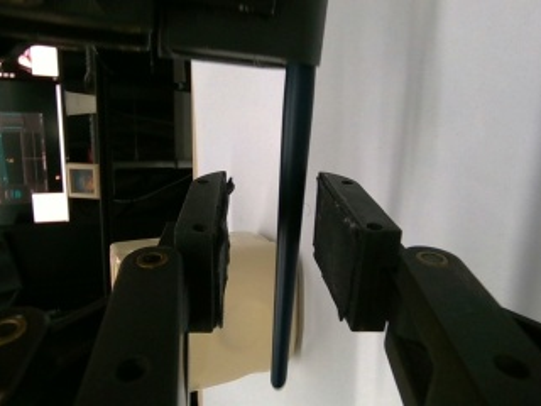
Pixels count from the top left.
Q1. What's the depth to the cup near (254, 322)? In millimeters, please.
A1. 222 mm

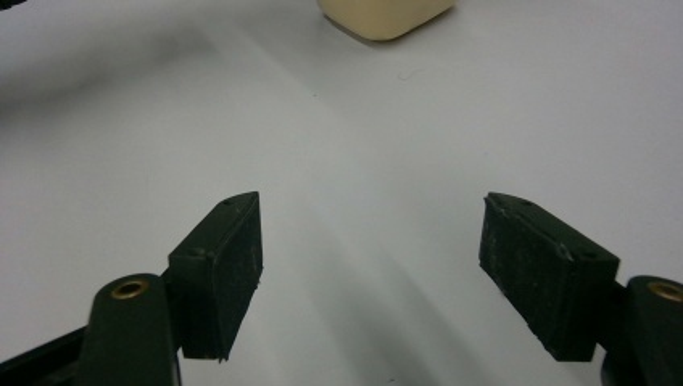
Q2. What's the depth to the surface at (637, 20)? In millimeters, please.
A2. 204 mm

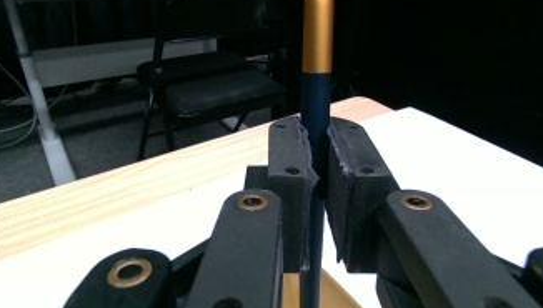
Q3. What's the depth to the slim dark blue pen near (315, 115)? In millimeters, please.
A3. 100 mm

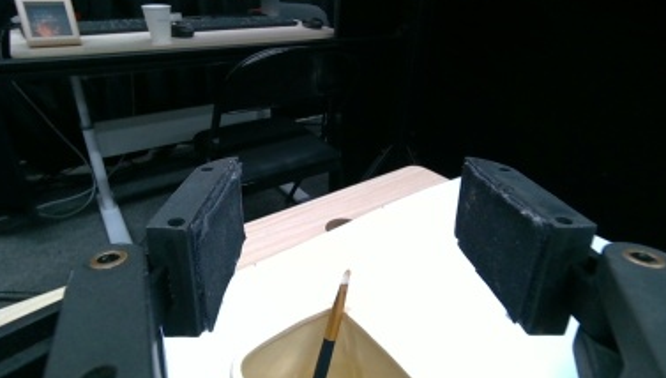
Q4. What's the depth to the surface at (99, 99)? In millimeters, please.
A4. 1717 mm

